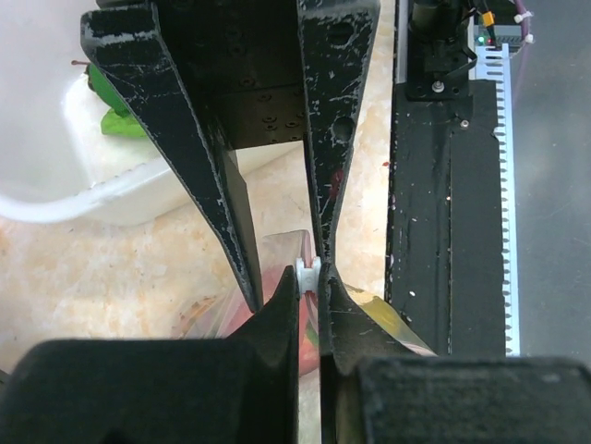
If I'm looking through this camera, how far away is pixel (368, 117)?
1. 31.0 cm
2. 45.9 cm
2. 45.9 cm

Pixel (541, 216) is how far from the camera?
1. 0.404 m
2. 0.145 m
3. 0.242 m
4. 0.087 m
1. 0.404 m

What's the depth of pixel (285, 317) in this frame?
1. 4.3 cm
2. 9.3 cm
2. 9.3 cm

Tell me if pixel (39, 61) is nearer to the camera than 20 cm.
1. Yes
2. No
2. No

